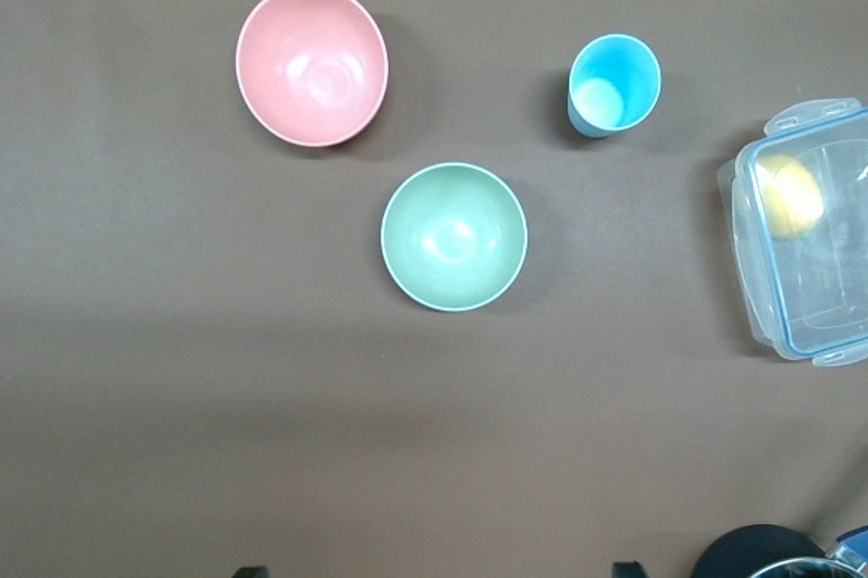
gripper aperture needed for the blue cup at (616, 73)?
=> That'd be about 8.3 centimetres.
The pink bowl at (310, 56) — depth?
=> 54.6 centimetres, roughly.
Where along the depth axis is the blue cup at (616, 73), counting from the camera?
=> Its depth is about 53.7 centimetres.
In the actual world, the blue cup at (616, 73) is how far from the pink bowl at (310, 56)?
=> About 29.0 centimetres apart.
